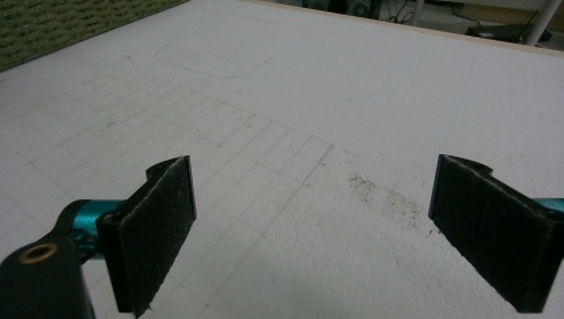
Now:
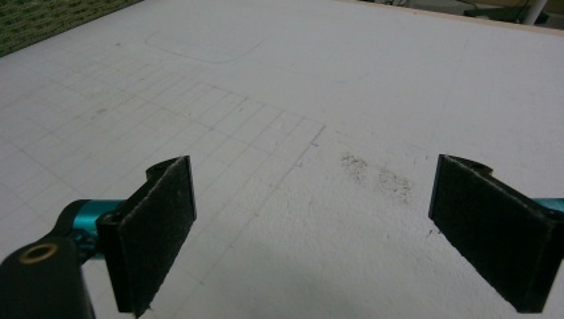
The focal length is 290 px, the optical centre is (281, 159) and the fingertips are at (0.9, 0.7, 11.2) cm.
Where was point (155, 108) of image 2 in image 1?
[164, 123]
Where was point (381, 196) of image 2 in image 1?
[389, 219]
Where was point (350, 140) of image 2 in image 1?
[358, 160]
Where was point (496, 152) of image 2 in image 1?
[506, 175]
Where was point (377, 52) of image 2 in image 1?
[384, 71]
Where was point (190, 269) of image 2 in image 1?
[197, 291]
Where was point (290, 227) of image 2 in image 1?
[298, 250]
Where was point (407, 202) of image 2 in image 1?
[416, 226]
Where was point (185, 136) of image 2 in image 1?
[193, 152]
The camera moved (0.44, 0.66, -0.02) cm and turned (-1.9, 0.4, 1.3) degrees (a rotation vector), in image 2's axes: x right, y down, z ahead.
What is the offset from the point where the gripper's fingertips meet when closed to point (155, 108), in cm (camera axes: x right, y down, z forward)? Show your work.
In image 1: (164, 123)
Lens distortion: small
With the camera's turn undone = (164, 123) rotated by (1.9, -0.4, -1.3) degrees = (160, 116)
Shift in y = 116 - 108 = 8 px, too small to triangulate
Estimated depth ~ 25.6 cm
Right of the camera = (x - centre x) * depth / focal length = (155 - 281) * 25.6 / 290 = -11.1 cm
Down from the camera = (y - centre y) * depth / focal length = (108 - 159) * 25.6 / 290 = -4.5 cm
Offset = (right, down, depth) - fingertips = (-11.1, -4.5, 25.6) - (0.9, 0.7, 11.2) = (-12.0, -5.2, 14.4) cm
Between the fingers? no
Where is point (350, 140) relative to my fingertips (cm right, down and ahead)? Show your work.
In image 1: (358, 160)
Lens distortion: small
With the camera's turn undone = (358, 160) rotated by (1.9, -0.4, -1.3) degrees = (356, 149)
Shift in y = 149 - 140 = 9 px, too small to triangulate
Estimated depth ~ 21.6 cm
Right of the camera = (x - centre x) * depth / focal length = (350 - 281) * 21.6 / 290 = 5.1 cm
Down from the camera = (y - centre y) * depth / focal length = (140 - 159) * 21.6 / 290 = -1.4 cm
Offset = (right, down, depth) - fingertips = (5.1, -1.4, 21.6) - (0.9, 0.7, 11.2) = (4.2, -2.1, 10.4) cm
Between the fingers? no
